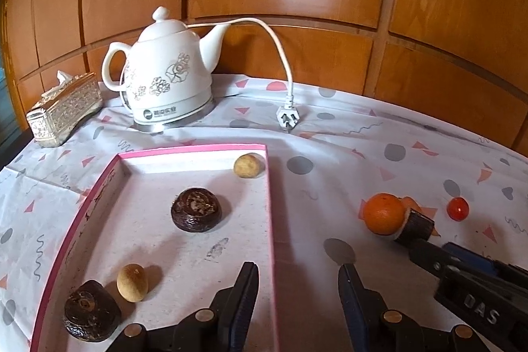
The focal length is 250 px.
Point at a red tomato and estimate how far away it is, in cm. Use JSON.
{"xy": [457, 209], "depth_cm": 24.6}
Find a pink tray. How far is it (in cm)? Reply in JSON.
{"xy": [122, 223], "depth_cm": 19.6}
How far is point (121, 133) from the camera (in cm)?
31.6
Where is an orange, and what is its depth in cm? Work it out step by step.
Position in the image: (384, 211)
Opposite edges: (374, 233), (393, 195)
Span in the image = √((393 − 374)² + (233 − 195)²) = 42 px
Real span ≈ 3.8 cm
Depth = focal length × real span / span in the image = 250 × 3.8 / 42 = 22.6 cm
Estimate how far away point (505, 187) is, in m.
0.301
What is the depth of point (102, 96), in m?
0.412
